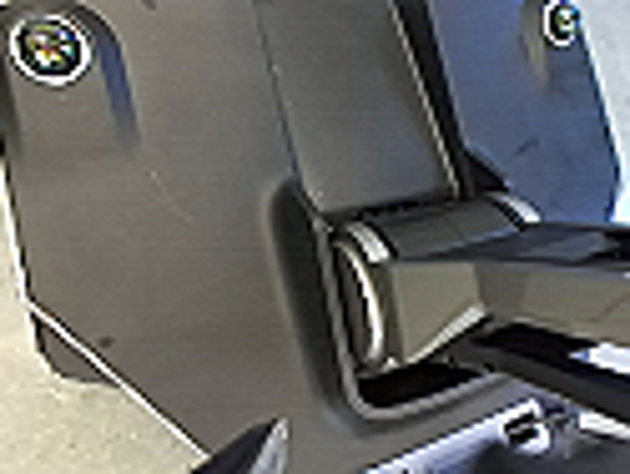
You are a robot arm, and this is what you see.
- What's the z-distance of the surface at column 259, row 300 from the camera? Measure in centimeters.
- Roughly 40cm.
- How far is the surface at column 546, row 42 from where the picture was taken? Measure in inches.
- About 21in from the camera.
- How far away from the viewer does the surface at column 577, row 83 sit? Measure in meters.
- I'd say 0.55m.
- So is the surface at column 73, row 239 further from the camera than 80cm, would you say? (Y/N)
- N
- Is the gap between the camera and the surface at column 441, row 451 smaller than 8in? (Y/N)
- N
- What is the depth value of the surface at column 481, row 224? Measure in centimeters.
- Around 38cm.
